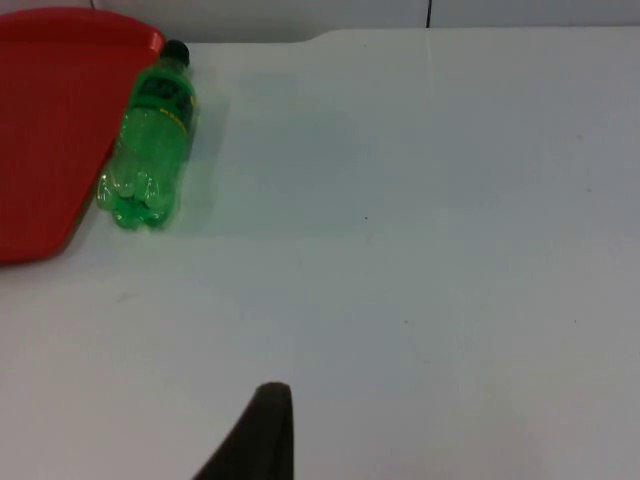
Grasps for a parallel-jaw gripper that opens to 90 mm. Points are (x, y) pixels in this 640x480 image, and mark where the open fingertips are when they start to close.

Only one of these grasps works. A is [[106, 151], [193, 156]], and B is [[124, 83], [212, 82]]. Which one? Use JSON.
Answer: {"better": "A", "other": "off_balance"}

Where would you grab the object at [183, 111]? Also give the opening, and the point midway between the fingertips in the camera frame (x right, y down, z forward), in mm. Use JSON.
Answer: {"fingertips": [[104, 146], [200, 150]], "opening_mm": 89, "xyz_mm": [-152, -99, 557]}

